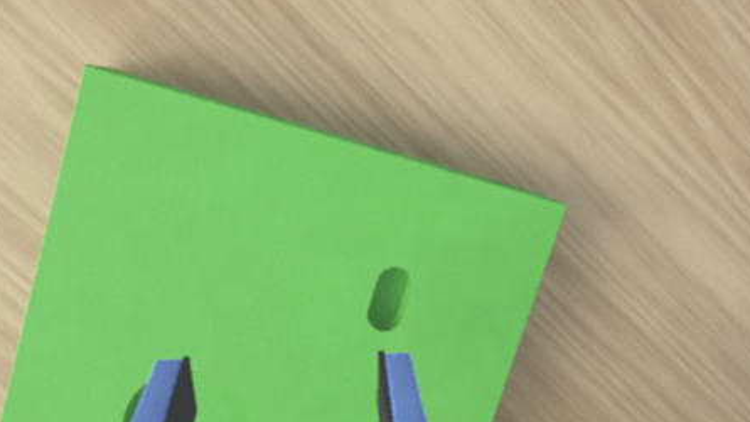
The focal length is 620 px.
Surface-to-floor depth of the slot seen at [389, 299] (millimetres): 7
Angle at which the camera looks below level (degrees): 77
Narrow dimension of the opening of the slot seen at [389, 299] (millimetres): 11
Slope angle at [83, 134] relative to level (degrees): 0
